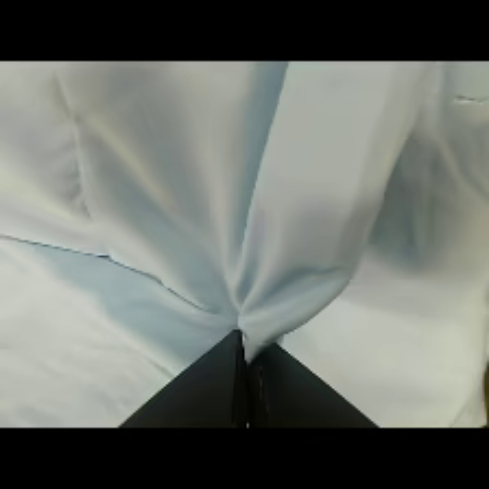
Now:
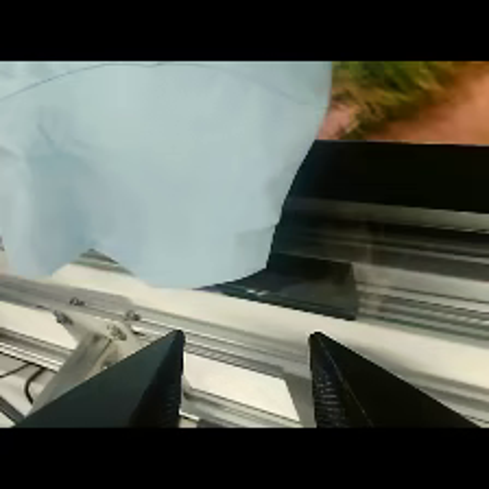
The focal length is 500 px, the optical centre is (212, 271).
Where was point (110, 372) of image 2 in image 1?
on the gripper
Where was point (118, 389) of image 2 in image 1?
on the gripper
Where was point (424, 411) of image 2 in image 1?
on the gripper
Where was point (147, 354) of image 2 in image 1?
on the gripper
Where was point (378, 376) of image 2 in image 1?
on the gripper
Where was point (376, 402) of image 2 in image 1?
on the gripper
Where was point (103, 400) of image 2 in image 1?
on the gripper
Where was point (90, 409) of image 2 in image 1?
on the gripper
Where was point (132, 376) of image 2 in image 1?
on the gripper
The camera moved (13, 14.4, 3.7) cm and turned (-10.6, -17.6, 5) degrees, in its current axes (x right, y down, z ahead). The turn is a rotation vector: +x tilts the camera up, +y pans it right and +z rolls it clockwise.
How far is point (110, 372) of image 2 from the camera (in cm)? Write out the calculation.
In image 1: it moves with the camera, so can't triangulate
Depth by eye ≈ 12.7 cm
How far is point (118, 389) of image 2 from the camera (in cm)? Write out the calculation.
In image 1: it moves with the camera, so can't triangulate
Depth by eye ≈ 11.6 cm
